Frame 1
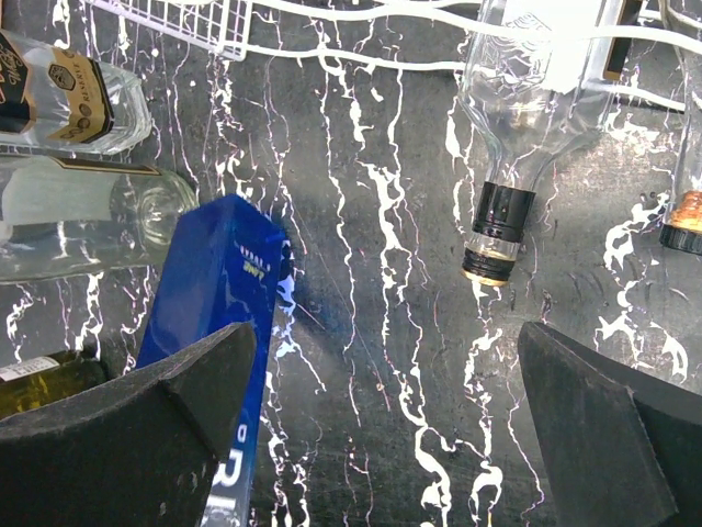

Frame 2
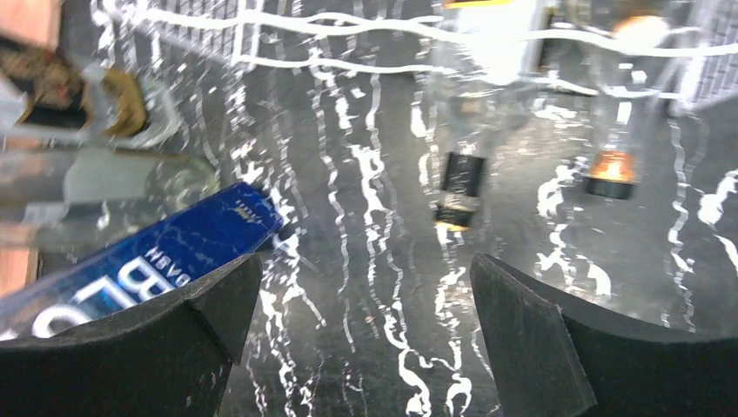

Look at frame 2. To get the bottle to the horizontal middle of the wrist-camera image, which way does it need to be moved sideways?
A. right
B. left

B. left

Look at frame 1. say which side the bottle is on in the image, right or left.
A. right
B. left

B. left

